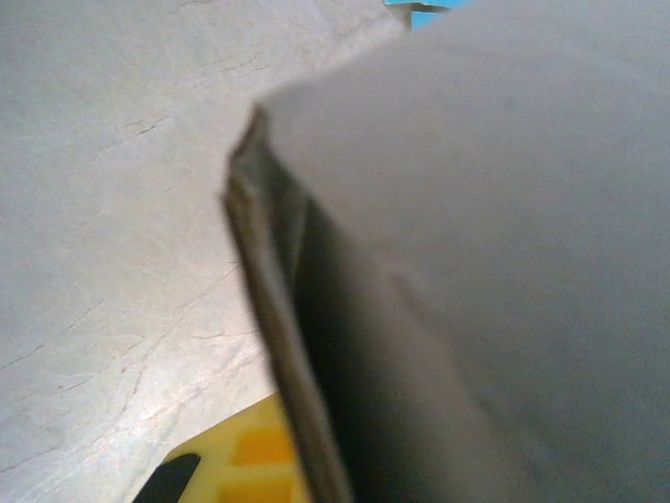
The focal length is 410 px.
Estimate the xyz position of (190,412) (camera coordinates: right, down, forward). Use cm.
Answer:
(-7.2, 8.3, 21.2)

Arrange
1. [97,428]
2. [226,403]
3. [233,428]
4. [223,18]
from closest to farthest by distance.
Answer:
[233,428], [97,428], [223,18], [226,403]

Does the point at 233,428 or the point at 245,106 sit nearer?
the point at 233,428

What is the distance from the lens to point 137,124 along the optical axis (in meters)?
0.183

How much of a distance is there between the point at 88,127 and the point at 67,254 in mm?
54

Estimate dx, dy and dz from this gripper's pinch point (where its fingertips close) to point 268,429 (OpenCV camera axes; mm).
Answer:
(-11, -4, -21)

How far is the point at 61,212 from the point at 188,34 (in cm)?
10.1

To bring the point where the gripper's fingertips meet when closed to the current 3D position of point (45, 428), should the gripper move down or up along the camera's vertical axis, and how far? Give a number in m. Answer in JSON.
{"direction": "down", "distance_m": 0.038}

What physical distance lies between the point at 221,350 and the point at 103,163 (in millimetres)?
109

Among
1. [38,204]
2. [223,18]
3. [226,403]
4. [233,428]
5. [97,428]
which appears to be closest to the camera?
[233,428]

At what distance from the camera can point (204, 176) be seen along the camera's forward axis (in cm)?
20.5

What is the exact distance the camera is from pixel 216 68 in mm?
204

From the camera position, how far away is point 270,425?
0.236 feet

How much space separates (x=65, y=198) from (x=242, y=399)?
0.137 metres

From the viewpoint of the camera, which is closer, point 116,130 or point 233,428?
point 233,428

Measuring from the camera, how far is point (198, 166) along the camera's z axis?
0.665 feet

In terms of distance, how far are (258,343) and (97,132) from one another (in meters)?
0.133

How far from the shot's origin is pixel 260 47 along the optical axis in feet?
0.717

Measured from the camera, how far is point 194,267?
0.677 feet

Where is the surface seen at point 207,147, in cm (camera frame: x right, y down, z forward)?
(-6.1, -5.3, 20.5)

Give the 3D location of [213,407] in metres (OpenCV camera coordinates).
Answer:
(-0.062, 0.083, 0.220)

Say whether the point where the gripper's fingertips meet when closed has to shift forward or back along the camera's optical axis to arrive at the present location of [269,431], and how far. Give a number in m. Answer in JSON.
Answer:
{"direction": "back", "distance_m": 0.021}

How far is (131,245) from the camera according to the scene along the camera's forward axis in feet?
0.609

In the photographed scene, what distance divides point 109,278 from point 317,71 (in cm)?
16.2

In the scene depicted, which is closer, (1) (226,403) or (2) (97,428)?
(2) (97,428)

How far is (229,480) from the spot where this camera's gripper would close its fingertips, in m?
0.037

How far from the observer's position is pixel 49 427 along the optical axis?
0.560 feet
